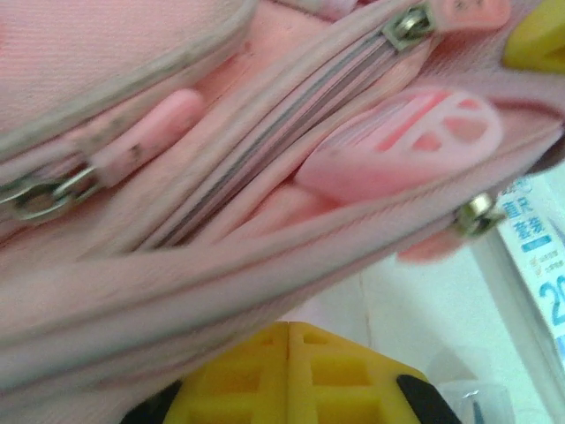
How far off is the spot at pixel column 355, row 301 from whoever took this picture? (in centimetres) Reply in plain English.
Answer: The spot at pixel column 355, row 301 lies at roughly 19.9 cm from the camera.
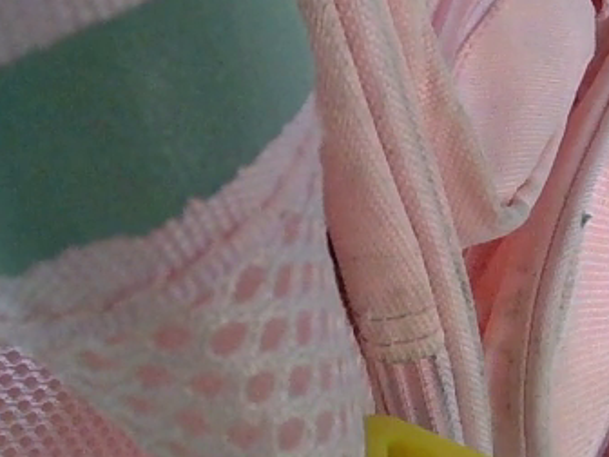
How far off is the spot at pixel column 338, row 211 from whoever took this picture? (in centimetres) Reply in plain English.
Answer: The spot at pixel column 338, row 211 lies at roughly 10.5 cm from the camera.
